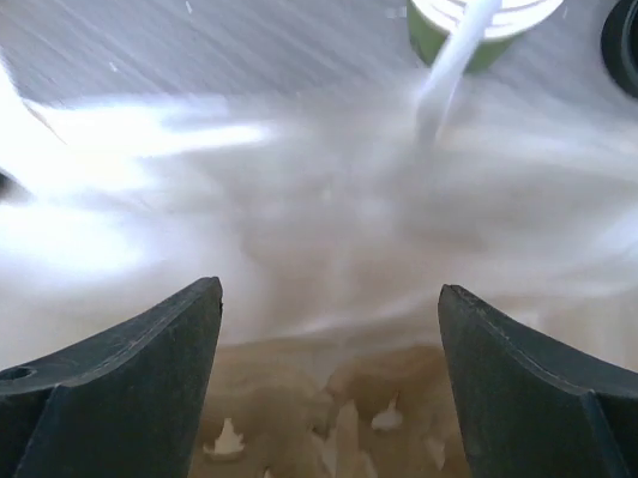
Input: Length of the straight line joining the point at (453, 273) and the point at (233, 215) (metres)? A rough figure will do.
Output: 0.16 m
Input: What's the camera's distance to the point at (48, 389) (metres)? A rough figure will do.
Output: 0.06 m
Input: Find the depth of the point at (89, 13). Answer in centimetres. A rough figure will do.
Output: 36 cm
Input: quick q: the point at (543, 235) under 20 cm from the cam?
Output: no
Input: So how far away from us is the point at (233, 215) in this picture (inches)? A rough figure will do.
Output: 14 in
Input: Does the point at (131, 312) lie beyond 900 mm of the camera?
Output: no
